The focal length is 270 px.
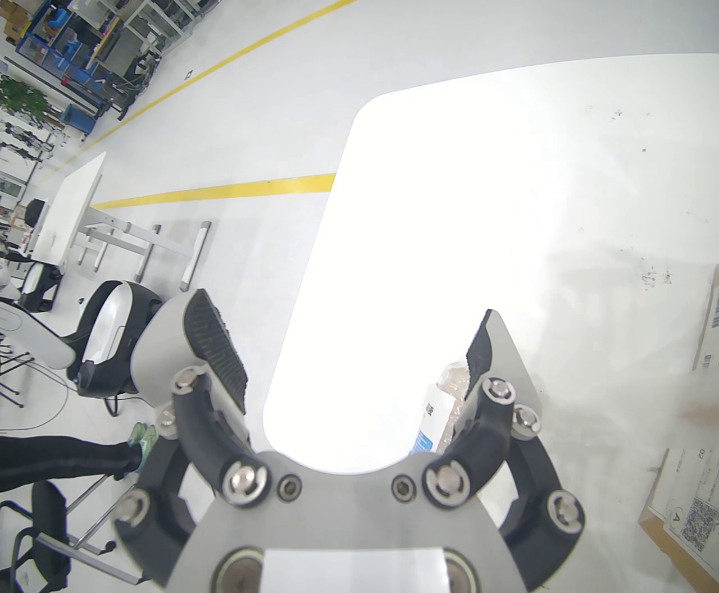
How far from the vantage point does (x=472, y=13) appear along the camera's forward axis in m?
1.17

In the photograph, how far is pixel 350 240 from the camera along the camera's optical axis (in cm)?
40.4

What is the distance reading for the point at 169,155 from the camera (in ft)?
7.56

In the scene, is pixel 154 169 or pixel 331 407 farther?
pixel 154 169

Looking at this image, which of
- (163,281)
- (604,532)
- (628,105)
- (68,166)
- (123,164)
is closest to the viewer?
(604,532)

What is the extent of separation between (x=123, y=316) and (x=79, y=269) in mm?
2180

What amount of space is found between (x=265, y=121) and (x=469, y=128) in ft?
5.98

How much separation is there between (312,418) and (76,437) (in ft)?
9.02

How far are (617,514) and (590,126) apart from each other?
39.2cm

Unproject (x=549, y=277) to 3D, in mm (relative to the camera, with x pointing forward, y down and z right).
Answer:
(271, -24, 206)

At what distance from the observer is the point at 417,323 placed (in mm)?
326

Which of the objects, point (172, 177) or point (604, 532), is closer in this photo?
point (604, 532)

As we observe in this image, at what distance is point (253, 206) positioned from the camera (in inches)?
61.19

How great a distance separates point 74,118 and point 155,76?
221.8 cm

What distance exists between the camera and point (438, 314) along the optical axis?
316 mm

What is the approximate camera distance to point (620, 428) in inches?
8.49

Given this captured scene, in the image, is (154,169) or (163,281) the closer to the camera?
(163,281)

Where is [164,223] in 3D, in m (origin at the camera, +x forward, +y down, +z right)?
(2.014, -0.594, -1.431)

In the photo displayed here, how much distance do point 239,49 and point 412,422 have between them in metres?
3.23

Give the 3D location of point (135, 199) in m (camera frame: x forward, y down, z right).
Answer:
(2.417, -0.945, -2.024)

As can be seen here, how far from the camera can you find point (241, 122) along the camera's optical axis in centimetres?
187.0

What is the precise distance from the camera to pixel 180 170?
212.3cm

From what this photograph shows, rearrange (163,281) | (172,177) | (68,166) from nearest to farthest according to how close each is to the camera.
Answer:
1. (163,281)
2. (172,177)
3. (68,166)
